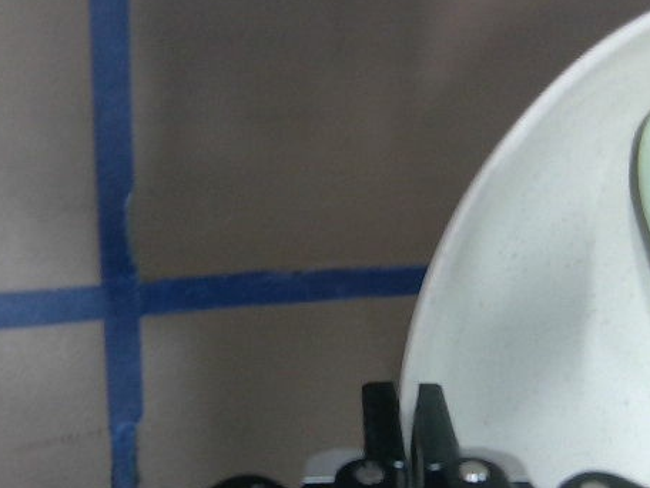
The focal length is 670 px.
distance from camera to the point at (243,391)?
About 0.22m
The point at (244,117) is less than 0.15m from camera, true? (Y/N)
N
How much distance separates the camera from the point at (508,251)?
About 0.16m
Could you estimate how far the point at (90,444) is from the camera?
About 0.21m
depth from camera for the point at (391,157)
About 0.22m
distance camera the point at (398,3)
About 0.21m
